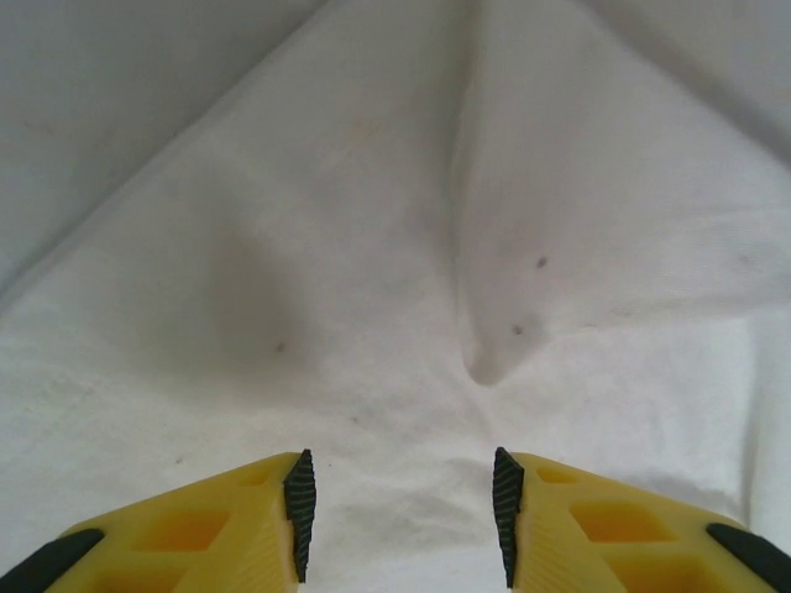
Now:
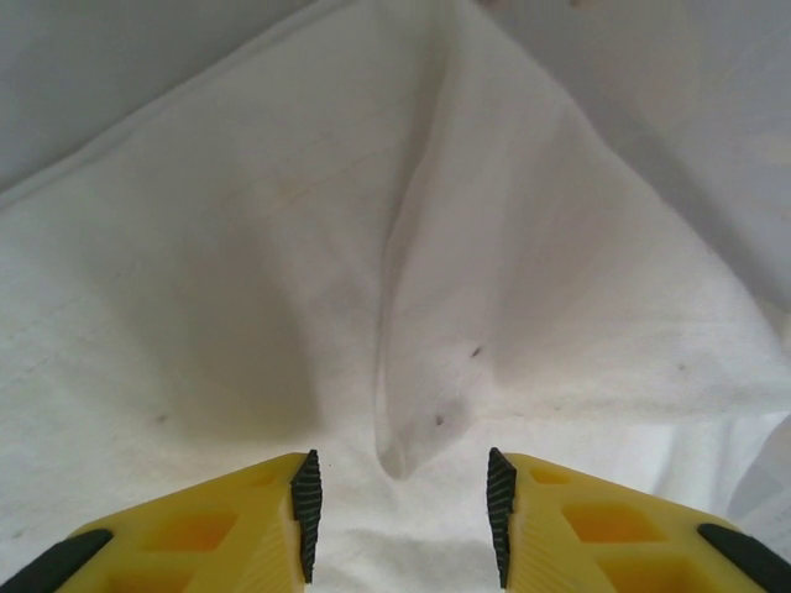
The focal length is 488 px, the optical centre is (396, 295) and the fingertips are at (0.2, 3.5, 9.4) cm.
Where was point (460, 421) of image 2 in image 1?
[535, 333]
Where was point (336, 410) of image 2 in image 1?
[423, 332]
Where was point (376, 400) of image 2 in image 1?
[458, 317]
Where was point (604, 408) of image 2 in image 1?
[673, 308]
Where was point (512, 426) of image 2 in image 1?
[586, 339]
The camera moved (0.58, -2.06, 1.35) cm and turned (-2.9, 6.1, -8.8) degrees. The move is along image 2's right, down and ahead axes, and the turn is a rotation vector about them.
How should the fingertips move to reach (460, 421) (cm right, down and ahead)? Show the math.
Match in image 1: (535, 333)
Lens distortion: small
With the camera's turn undone = (535, 333) rotated by (2.9, -6.1, 8.8) degrees = (475, 324)
Shift in y = 324 - 421 = -97 px
Pixels from centre = 324 - 295 = 29 px
Depth = (focal length * move down - pixels from centre * move ahead) / shift = (488 * (-2.06) - 29 * 1.35) / (-97) = (-1005.28 - 39.15) / (-97) = -1044.43 / (-97) = 10.8 cm
Right of the camera = (x - centre x) * depth / focal length = (460 - 396) * 10.8 / 488 = 1.4 cm
Down from the camera = (y - centre y) * depth / focal length = (421 - 295) * 10.8 / 488 = 2.8 cm
Offset = (right, down, depth) - fingertips = (1.4, 2.8, 10.8) - (0.2, 3.5, 9.4) = (1.2, -0.7, 1.4) cm
Between the fingers? no
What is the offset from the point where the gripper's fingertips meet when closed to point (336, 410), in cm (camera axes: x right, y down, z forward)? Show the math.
Match in image 1: (423, 332)
Lens distortion: small
With the camera's turn undone = (423, 332) rotated by (2.9, -6.1, 8.8) degrees = (367, 307)
Shift in y = 307 - 410 = -103 px
Pixels from centre = 307 - 295 = 12 px
Depth = (focal length * move down - pixels from centre * move ahead) / shift = (488 * (-2.06) - 12 * 1.35) / (-103) = (-1005.28 - 16.2) / (-103) = -1021.48 / (-103) = 9.9 cm
Right of the camera = (x - centre x) * depth / focal length = (336 - 396) * 9.9 / 488 = -1.2 cm
Down from the camera = (y - centre y) * depth / focal length = (410 - 295) * 9.9 / 488 = 2.3 cm
Offset = (right, down, depth) - fingertips = (-1.2, 2.3, 9.9) - (0.2, 3.5, 9.4) = (-1.4, -1.2, 0.5) cm
Between the fingers? maybe
